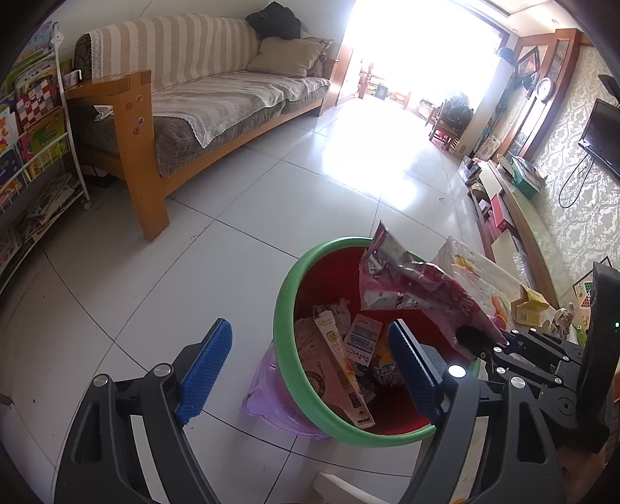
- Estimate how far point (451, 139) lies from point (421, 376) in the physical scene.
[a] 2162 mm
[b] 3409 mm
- [b] 3409 mm
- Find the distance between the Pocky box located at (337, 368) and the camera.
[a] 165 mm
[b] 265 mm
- [b] 265 mm
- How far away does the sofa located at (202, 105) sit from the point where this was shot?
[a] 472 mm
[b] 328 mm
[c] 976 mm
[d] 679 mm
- [d] 679 mm
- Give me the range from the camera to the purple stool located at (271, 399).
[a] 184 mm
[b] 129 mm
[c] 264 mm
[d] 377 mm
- [d] 377 mm
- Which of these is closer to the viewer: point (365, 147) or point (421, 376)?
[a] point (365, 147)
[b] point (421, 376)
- [b] point (421, 376)
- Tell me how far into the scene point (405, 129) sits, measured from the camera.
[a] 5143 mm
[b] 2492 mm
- [b] 2492 mm
